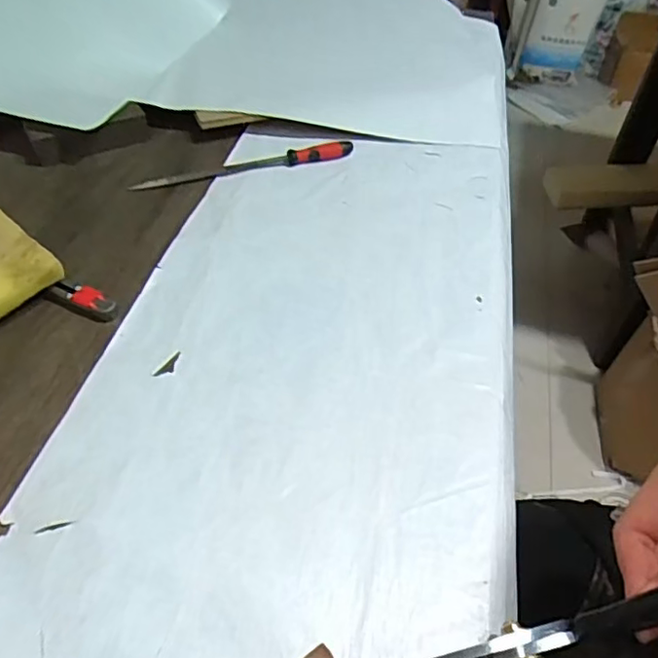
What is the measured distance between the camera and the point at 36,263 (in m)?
0.38

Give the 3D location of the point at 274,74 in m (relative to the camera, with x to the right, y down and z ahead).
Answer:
(-0.060, -0.280, 0.649)

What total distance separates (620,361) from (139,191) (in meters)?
1.01

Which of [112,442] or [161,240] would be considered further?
[161,240]

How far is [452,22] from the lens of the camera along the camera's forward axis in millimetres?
731

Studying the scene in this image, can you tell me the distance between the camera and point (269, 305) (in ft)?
1.35

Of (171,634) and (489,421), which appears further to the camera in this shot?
(489,421)

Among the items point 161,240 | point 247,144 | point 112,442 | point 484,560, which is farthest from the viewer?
point 247,144

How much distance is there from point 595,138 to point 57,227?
2.06m

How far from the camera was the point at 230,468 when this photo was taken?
1.052ft

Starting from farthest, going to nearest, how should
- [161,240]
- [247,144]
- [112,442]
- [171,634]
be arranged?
[247,144] > [161,240] > [112,442] > [171,634]

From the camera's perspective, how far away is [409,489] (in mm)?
320

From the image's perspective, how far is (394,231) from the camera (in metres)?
0.47

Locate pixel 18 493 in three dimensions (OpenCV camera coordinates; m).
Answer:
(-0.161, 0.085, 0.305)

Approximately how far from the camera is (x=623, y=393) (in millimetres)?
1151

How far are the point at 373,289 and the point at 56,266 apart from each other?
0.21 m

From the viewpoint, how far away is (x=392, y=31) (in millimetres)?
686

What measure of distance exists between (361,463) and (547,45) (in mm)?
2133

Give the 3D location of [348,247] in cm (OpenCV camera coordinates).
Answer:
(1.5, -6.2, 45.2)

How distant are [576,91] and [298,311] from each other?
204.8cm

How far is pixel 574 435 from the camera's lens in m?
1.19

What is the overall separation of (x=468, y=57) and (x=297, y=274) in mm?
381
